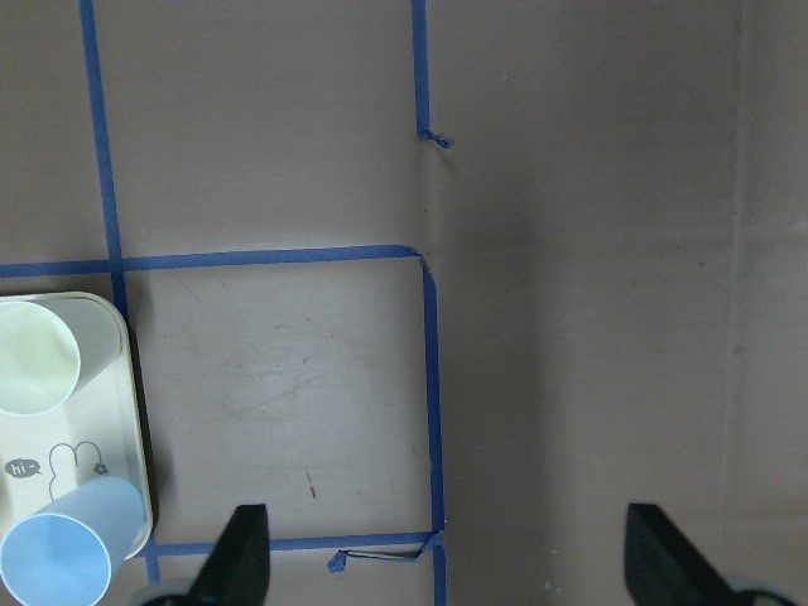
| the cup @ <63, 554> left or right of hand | left |
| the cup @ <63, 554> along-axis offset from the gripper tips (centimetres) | 26 |
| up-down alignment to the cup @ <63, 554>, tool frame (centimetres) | 16 down |
